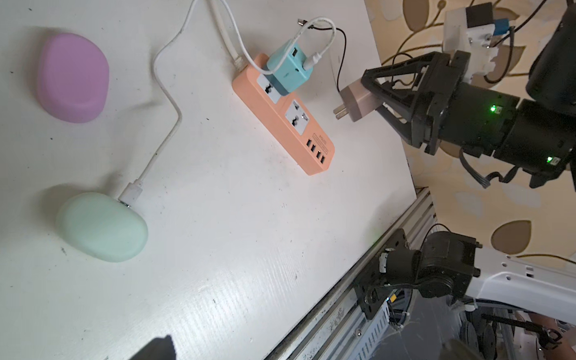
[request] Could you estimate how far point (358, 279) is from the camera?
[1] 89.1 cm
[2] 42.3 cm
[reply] 2
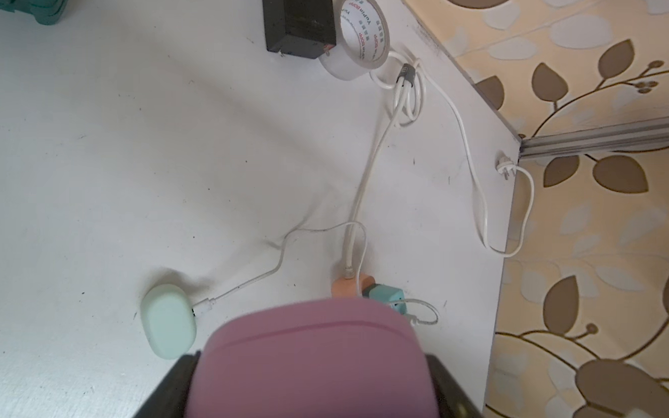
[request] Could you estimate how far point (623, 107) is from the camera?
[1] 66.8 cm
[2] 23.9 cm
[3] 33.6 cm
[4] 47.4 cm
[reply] 1
